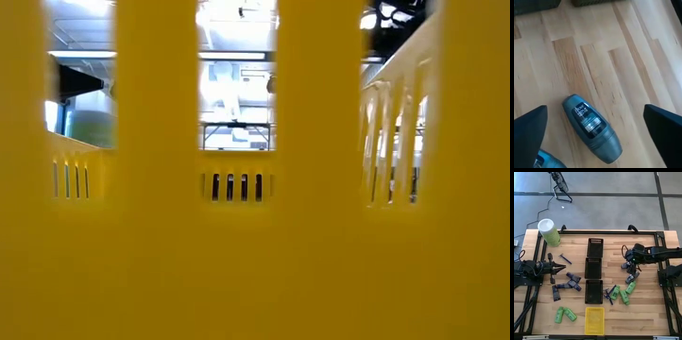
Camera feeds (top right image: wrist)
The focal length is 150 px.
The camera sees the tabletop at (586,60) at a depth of two hundred fifty-eight millimetres.
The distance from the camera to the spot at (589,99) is two hundred forty-nine millimetres.
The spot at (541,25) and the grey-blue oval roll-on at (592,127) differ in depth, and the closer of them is the grey-blue oval roll-on at (592,127).
